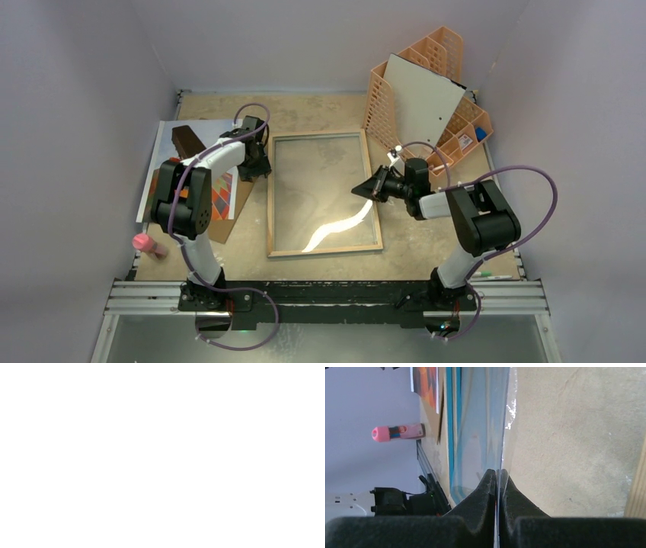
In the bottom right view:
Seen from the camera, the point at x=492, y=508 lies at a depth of 9.1 centimetres.
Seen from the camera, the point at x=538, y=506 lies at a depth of 21.7 centimetres.
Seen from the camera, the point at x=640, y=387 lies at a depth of 11.8 centimetres.
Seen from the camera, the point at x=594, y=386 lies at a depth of 14.4 centimetres.
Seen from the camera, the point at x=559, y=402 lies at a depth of 17.5 centimetres.
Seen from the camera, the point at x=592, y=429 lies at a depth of 15.0 centimetres.
